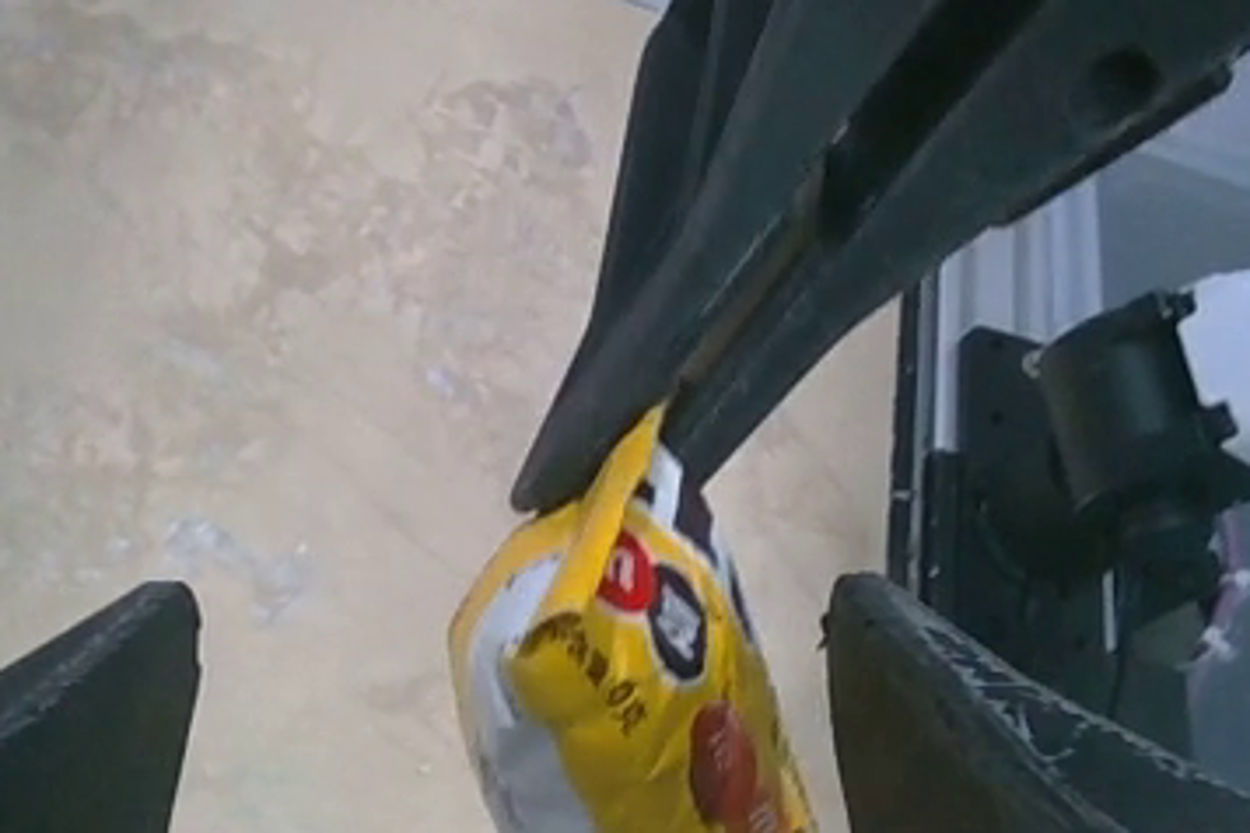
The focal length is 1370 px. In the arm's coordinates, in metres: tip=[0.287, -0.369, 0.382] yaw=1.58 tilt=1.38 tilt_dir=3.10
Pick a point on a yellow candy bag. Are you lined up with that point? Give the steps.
Yellow candy bag: at (617, 705)
Where the gripper would land, going straight down: (509, 605)
Offset right in the image ≈ 0.008 m
Offset up in the image ≈ -0.015 m
Image right, in the arm's axes = (cos(yaw), sin(yaw)) = (cos(1.58), sin(1.58)) = (-0.009, 1.000)
Image up, in the arm's axes = (-sin(yaw), cos(yaw)) = (-1.000, -0.009)
Move = offset right · image right + offset up · image up = 0.008 · (-0.009, 1.000) + (-0.015) · (-1.000, -0.009) = (0.015, 0.008) m
Target = tip + move = (0.287, -0.369) + (0.015, 0.008) = (0.302, -0.361) m
Length of the move = √(0.015² + 0.008²) = 0.017 m
Lined up (within 0.02 m)? 0.017 < 0.02, so yes
